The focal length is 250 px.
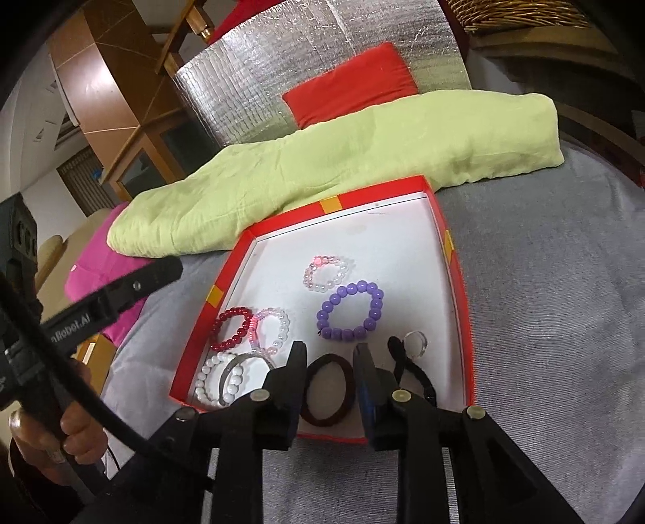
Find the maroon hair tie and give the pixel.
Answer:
[329,389]

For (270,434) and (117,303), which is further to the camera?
(117,303)

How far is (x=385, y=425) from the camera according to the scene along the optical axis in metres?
0.071

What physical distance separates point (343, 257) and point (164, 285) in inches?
6.70

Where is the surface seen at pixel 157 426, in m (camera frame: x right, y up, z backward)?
(-0.204, -0.172, -0.208)

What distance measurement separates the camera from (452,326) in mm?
154

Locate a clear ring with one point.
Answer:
(417, 343)

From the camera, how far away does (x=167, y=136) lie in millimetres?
675

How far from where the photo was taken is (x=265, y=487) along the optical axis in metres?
0.127

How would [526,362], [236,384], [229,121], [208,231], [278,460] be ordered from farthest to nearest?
[229,121]
[208,231]
[236,384]
[278,460]
[526,362]

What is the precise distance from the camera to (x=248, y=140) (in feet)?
2.681

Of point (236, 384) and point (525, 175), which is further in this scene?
point (525, 175)

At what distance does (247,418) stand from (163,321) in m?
0.386

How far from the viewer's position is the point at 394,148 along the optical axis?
27.8 cm

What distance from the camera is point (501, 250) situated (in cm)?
18.0

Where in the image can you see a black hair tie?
(409, 365)

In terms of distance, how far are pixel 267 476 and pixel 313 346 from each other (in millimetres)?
112

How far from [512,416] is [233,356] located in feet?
0.779

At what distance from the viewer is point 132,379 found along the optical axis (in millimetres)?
293

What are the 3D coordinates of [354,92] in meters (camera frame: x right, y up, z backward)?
(0.079, 0.559, -0.564)
